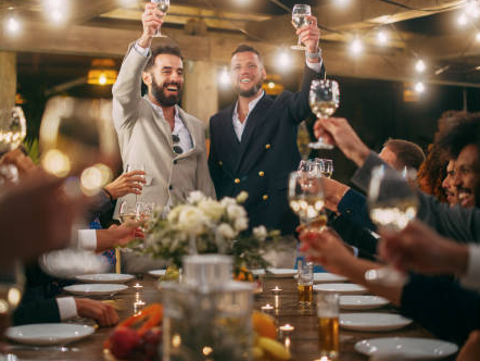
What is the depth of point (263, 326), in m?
1.422
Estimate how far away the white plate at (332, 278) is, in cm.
285.0
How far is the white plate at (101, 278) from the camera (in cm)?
284.0
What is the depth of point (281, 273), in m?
3.033
